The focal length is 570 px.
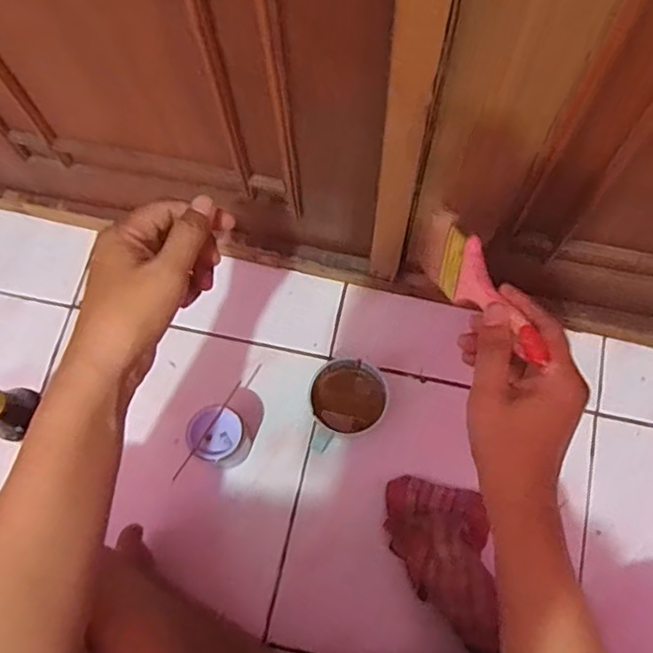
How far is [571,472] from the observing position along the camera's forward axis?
0.585m

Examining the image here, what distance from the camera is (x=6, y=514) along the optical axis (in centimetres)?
33.3

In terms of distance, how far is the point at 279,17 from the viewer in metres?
0.374

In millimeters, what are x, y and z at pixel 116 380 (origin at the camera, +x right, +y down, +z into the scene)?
(-128, 34, 353)

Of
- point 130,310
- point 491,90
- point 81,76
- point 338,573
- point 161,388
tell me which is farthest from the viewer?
point 161,388

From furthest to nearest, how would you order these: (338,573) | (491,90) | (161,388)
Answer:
(161,388)
(338,573)
(491,90)

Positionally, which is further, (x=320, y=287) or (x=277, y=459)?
(x=320, y=287)

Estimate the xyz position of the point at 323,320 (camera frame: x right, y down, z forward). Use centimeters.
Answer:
(-0.3, -0.5, 65.5)

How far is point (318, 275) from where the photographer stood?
658 millimetres

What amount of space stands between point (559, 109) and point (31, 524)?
41.8 centimetres

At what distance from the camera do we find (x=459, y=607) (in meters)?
0.484

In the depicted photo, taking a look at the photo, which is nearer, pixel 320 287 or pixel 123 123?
pixel 123 123

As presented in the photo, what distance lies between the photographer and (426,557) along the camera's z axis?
0.497 metres

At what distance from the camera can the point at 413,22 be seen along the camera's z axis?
1.091ft

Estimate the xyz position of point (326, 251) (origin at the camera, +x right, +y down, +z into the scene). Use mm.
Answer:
(1, -79, 629)

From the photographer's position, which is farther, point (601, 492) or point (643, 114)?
point (601, 492)

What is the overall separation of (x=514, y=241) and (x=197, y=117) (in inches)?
11.43

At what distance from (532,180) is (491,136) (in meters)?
0.049

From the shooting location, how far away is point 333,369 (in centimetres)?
56.9

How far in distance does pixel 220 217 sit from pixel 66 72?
7.49 inches

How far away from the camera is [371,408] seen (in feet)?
1.831

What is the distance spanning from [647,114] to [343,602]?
0.490 metres
